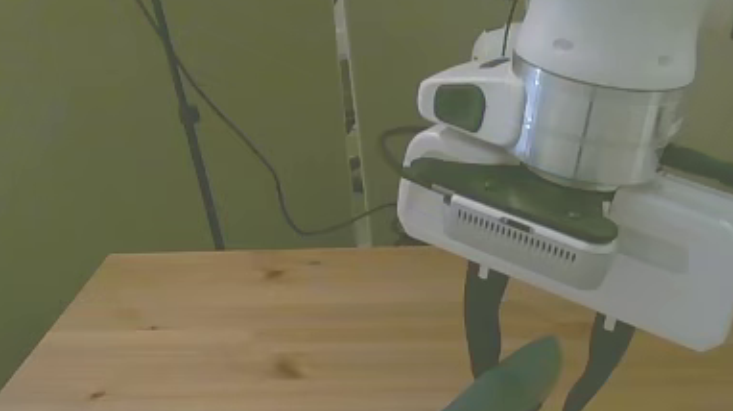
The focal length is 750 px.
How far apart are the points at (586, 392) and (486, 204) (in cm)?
12.6
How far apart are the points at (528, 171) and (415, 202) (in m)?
0.082
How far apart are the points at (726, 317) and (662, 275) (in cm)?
3.7
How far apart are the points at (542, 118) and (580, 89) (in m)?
0.023
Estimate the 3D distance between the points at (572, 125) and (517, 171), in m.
0.058
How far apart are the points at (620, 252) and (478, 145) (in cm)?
9.2
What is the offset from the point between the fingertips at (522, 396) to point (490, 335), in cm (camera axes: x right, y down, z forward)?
-2.2, -4.0, -1.0
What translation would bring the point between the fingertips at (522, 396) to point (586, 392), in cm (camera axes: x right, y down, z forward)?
3.3, -0.8, -4.2
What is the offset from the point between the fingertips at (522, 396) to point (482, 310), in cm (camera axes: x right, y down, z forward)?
-2.7, -5.6, -2.8
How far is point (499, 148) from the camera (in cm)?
37.3
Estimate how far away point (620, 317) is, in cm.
40.9
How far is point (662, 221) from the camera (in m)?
0.366
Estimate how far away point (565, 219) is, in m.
0.396
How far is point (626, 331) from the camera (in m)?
0.411
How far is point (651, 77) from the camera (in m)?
0.329
